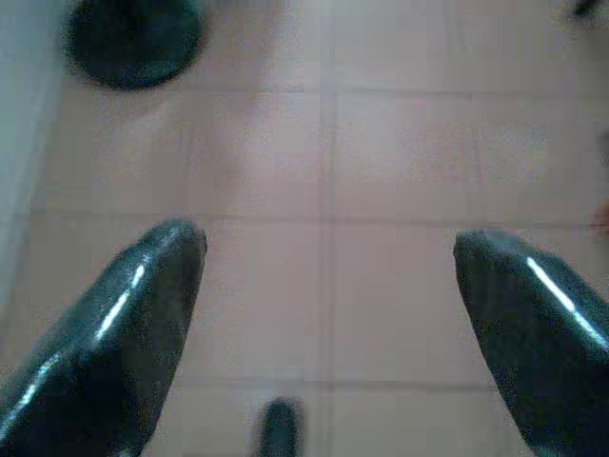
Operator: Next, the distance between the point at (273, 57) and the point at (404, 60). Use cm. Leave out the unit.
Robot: 30.4
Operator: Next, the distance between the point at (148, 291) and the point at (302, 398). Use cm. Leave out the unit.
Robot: 66.5
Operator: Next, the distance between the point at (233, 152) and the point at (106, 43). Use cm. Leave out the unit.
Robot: 38.8
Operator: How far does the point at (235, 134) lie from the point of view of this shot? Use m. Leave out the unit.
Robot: 0.833
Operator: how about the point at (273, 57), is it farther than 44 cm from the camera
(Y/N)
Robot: Y
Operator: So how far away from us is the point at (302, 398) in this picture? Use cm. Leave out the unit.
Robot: 66.6
